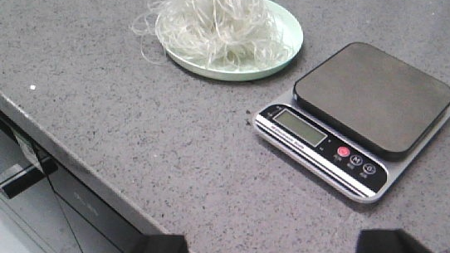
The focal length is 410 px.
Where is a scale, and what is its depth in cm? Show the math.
Pixel: (359, 118)
Opposite edges: (309, 72), (412, 160)
Size in pixels = √((412 - 309)² + (160 - 72)²) = 135 px
Actual size ≈ 14.1 cm
Depth = focal length · actual size / size in pixels = 410 · 14.1 / 135 = 42.8 cm
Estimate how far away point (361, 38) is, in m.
0.571
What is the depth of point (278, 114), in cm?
41.8
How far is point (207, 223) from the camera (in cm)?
34.8
